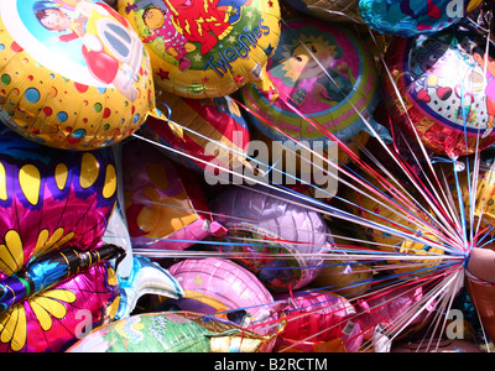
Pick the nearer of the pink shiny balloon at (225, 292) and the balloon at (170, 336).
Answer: The balloon.
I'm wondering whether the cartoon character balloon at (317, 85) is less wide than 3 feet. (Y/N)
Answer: Y.
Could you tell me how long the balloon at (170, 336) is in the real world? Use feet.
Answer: 1.6 feet.
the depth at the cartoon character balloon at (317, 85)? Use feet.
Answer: 7.3 feet.
